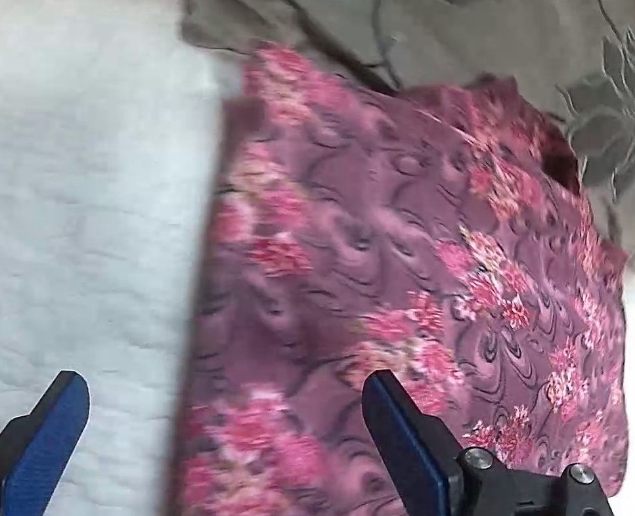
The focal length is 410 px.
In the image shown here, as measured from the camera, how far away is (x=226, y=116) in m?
0.19

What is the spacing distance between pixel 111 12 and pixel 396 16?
16.3cm

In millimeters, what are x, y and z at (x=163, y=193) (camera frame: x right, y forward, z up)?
(-64, 160, 28)

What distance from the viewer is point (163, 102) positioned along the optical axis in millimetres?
175

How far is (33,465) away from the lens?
6.2 cm

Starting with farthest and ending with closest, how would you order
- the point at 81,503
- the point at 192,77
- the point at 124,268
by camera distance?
the point at 192,77 > the point at 124,268 > the point at 81,503

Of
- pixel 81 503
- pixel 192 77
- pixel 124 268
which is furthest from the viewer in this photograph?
pixel 192 77

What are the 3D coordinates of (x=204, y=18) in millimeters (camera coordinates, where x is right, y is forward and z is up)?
(-54, 183, 129)

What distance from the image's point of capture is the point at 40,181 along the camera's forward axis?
13.5 centimetres

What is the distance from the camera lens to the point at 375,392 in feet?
0.35

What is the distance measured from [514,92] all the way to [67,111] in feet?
0.87

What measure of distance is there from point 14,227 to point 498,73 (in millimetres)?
279

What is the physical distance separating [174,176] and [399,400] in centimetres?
12.8

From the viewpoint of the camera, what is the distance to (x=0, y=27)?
14.4 cm

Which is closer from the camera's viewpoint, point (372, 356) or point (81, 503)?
point (81, 503)

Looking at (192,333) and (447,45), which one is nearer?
(192,333)

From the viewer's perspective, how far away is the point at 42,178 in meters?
0.14

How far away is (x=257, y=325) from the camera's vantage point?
0.463 feet

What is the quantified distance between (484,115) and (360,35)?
0.10 meters

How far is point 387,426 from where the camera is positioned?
0.326 feet

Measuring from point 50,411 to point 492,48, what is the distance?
0.28 metres

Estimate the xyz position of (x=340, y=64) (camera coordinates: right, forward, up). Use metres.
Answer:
(0.017, 0.208, 0.107)

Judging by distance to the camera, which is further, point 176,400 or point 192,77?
point 192,77
